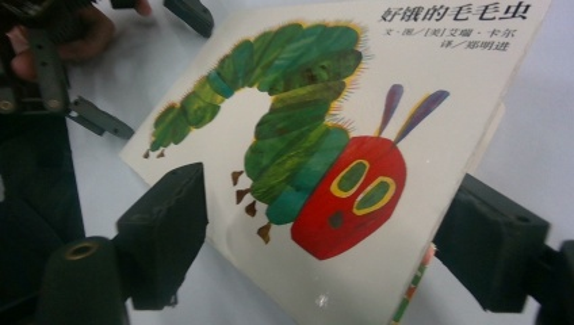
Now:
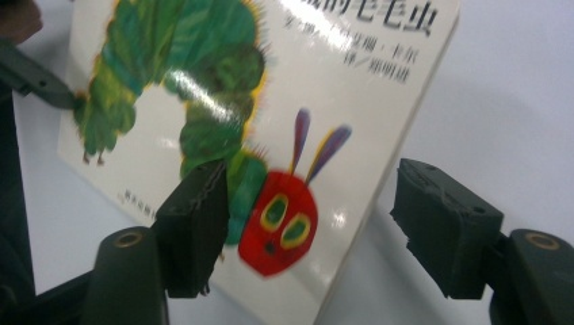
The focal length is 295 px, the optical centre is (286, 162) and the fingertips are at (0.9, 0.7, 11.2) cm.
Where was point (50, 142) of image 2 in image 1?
[112, 151]
